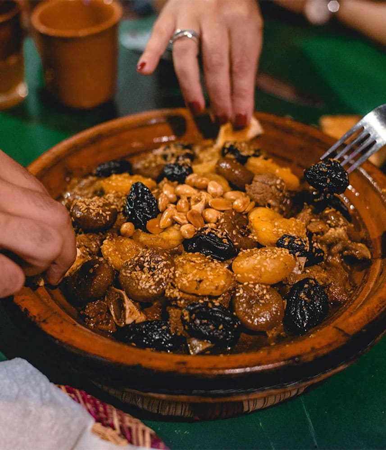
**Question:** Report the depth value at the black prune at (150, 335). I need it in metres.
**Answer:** 0.345

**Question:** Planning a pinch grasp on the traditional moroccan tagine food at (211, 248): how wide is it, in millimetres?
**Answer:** 173

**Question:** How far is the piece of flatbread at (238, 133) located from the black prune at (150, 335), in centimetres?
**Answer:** 18.6

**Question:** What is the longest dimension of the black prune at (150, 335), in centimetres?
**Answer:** 3.8

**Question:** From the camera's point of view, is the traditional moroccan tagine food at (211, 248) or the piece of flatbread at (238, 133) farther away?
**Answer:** piece of flatbread

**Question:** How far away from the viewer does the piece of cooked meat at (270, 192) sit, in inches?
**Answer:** 16.2

